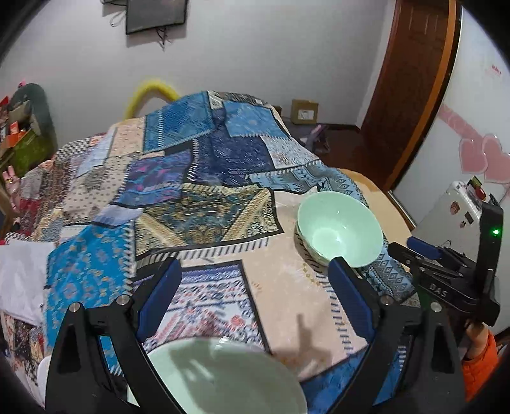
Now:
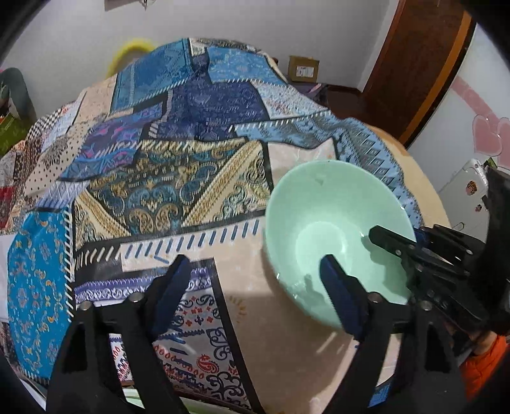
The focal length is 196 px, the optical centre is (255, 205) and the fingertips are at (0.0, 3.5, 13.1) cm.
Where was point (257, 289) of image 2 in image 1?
[268, 277]
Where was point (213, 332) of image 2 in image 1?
[241, 302]
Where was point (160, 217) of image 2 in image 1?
[207, 234]
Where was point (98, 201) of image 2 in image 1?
[160, 222]
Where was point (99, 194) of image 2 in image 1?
[161, 218]
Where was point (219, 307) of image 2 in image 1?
[246, 287]
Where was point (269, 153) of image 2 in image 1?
[274, 197]
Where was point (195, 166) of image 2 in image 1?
[229, 204]
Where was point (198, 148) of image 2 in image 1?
[225, 191]
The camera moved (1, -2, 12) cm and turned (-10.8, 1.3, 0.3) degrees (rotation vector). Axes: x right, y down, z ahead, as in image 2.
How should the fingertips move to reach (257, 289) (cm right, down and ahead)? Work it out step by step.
In image 1: (268, 277)
Lens distortion: small
Corrected for the turn = (268, 277) rotated by (10.8, -1.3, -0.3) degrees = (263, 237)
Parallax in y = 237 - 289 = -52 px
Pixels from centre = 237 - 205 = 32 px
Depth = (focal length · move down - pixels from centre · move ahead) / parallax = (196 · (-2) - 32 · 12) / (-52) = (-392 - 384) / (-52) = -776 / (-52) = 14.9 cm
Right of the camera ≈ 0.1 cm
Down from the camera ≈ 6.8 cm
Offset = (right, down, depth) - fingertips = (0.1, 6.8, 14.9) - (0.0, 3.5, 13.1) = (0.1, 3.3, 1.8) cm
Between the fingers? no
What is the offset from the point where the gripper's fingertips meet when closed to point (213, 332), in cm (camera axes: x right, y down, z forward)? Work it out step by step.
In image 1: (241, 302)
Lens distortion: too large to triangulate
Estimated depth ≈ 12.6 cm
Right of the camera ≈ -3.3 cm
Down from the camera ≈ 9.8 cm
Offset = (right, down, depth) - fingertips = (-3.3, 9.8, 12.6) - (0.0, 3.5, 13.1) = (-3.3, 6.3, -0.5) cm
Between the fingers? no
